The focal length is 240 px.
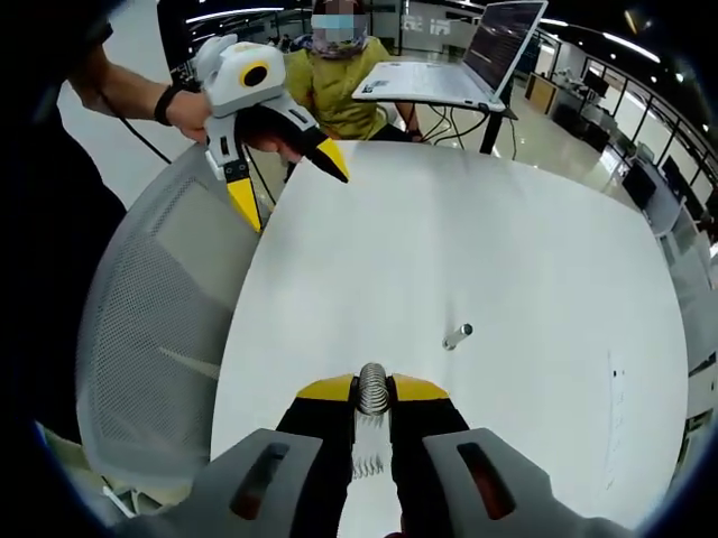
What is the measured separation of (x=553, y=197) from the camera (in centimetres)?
38.7

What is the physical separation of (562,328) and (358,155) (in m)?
0.473

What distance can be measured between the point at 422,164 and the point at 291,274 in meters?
0.318

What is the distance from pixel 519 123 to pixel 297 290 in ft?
11.617

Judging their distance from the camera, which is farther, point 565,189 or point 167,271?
point 565,189

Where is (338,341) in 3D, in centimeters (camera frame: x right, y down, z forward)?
(-3.4, 7.5, 25.6)

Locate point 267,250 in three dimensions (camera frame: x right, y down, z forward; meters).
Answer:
(-0.147, -0.034, 0.321)

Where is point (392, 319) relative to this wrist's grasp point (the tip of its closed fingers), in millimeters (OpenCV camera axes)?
(22, -9, 142)

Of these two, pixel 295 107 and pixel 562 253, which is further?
pixel 562 253

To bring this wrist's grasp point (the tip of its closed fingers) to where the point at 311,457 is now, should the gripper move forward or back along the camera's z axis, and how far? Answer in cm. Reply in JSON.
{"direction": "back", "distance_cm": 7.8}

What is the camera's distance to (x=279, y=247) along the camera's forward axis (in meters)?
0.324

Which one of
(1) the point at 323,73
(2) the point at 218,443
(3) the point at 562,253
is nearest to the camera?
(2) the point at 218,443

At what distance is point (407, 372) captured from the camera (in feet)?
0.779

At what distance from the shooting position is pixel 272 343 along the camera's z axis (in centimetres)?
25.5

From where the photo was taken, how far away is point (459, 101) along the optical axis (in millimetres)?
298

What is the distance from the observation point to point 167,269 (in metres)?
0.234

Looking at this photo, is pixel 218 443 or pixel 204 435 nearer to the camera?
pixel 218 443

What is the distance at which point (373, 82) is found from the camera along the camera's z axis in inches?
13.99

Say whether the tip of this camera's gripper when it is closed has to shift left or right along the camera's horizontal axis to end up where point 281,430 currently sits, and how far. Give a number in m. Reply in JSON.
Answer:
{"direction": "left", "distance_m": 0.033}

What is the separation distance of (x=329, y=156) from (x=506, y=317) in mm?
279

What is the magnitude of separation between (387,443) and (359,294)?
6.91 inches

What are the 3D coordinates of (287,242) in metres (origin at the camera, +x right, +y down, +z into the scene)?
(-0.117, -0.045, 0.327)

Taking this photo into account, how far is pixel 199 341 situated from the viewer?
0.917 feet

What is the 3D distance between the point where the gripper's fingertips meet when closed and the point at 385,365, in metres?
0.123

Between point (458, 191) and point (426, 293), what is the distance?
21.2 centimetres

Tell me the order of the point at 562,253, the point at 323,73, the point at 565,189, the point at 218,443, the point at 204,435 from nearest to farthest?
the point at 218,443 < the point at 204,435 < the point at 562,253 < the point at 565,189 < the point at 323,73

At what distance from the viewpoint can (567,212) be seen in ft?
1.207
